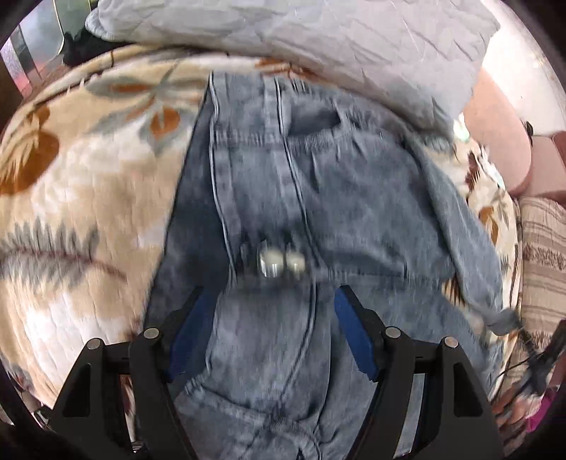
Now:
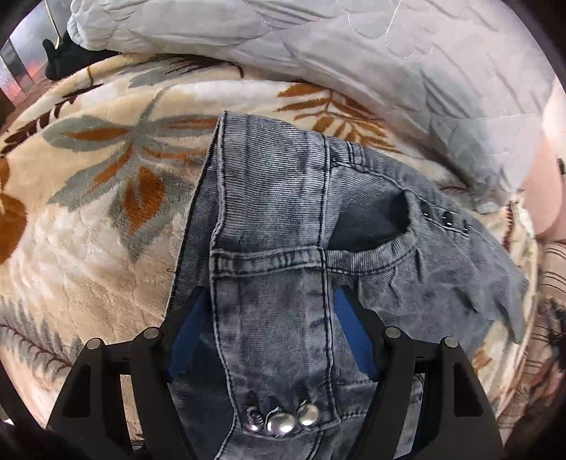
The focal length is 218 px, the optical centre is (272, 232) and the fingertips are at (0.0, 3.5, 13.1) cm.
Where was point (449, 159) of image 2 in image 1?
[388, 101]
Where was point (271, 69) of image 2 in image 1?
[248, 51]
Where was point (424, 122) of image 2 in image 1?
[358, 73]
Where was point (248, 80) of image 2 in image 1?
[233, 56]
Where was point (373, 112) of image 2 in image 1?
[322, 76]
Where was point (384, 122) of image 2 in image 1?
[332, 83]
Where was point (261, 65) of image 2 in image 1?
[241, 48]
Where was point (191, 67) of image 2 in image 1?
[192, 52]
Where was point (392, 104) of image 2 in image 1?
[331, 62]
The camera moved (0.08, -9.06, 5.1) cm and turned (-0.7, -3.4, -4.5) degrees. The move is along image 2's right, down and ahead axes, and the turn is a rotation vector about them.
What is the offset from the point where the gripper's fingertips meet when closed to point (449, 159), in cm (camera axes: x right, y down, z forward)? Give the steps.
In image 1: (388, 101)
Lens distortion: too large to triangulate
Estimated depth: about 15.9 cm
Right of the camera: about 18.2 cm
Down from the camera: about -7.4 cm
Offset = (right, down, depth) - fingertips = (18.2, -7.4, 15.9) - (0.0, 3.5, 13.1) = (18.2, -10.9, 2.8) cm
Between the fingers? no
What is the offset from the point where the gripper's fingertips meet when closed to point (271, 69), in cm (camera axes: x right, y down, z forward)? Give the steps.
In image 1: (248, 51)
Lens distortion: too large to triangulate
Estimated depth: about 14.0 cm
Right of the camera: about -0.1 cm
Down from the camera: about -13.1 cm
Offset = (right, down, depth) - fingertips = (-0.1, -13.1, 14.0) - (0.0, 3.5, 13.1) = (-0.1, -16.6, 0.9) cm
Between the fingers? no
